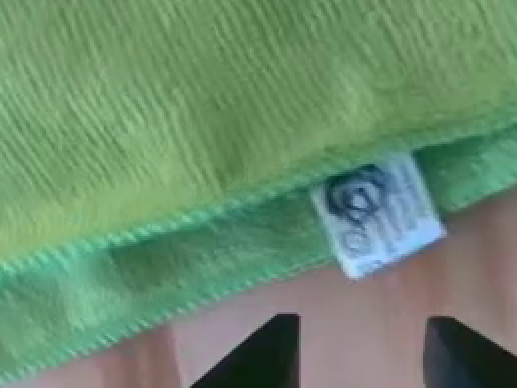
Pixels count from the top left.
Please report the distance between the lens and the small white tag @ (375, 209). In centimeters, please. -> 12.2
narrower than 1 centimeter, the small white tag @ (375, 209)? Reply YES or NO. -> NO
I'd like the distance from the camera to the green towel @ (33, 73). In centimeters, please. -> 12.5
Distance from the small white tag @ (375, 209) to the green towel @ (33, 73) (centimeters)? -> 7.1
